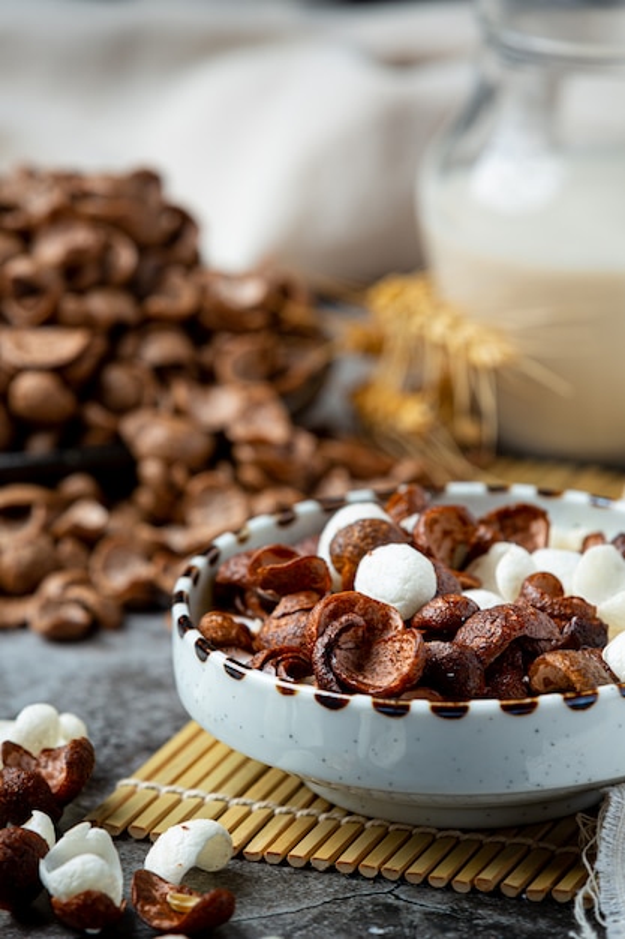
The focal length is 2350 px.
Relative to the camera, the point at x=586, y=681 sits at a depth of 0.586 metres.
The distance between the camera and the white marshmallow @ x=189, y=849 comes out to 0.592 metres.
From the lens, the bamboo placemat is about 0.625 metres away.
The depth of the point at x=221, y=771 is 0.664 metres.
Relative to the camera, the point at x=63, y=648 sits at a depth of 0.760 metres.
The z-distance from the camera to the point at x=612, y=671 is 0.598 metres.
